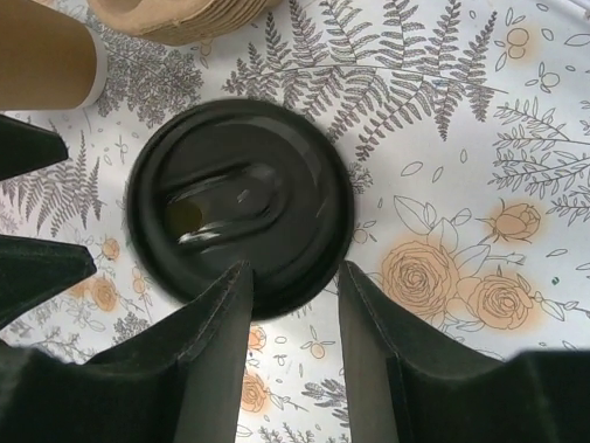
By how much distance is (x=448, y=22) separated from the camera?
21.7 centimetres

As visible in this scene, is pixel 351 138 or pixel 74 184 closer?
pixel 351 138

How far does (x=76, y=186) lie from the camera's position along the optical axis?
0.370 meters

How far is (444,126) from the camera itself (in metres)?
0.224

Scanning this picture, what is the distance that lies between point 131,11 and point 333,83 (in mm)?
108

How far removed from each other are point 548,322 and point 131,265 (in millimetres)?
277

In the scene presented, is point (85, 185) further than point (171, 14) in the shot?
Yes

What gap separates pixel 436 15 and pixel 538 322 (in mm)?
154

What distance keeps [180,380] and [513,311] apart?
198 mm

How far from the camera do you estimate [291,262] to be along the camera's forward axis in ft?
0.845

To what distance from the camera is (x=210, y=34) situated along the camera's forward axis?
229 millimetres

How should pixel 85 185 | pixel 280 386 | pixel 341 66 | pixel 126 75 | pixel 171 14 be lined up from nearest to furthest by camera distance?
pixel 171 14 < pixel 341 66 < pixel 280 386 < pixel 126 75 < pixel 85 185

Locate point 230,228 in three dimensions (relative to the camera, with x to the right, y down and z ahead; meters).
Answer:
(-0.038, 0.004, 0.273)

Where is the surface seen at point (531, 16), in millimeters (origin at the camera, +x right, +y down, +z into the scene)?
(105, -91, 200)

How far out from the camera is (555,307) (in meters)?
0.209

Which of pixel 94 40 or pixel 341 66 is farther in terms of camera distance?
pixel 94 40

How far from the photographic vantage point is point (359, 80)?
0.242 meters

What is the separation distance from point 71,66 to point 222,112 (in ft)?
0.396

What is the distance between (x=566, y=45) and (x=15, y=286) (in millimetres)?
236

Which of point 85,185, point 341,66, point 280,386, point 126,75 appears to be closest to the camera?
point 341,66

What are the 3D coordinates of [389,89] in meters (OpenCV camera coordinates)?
(0.049, -0.068, 0.235)

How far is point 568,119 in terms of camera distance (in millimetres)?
197

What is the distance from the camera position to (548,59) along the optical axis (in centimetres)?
19.8
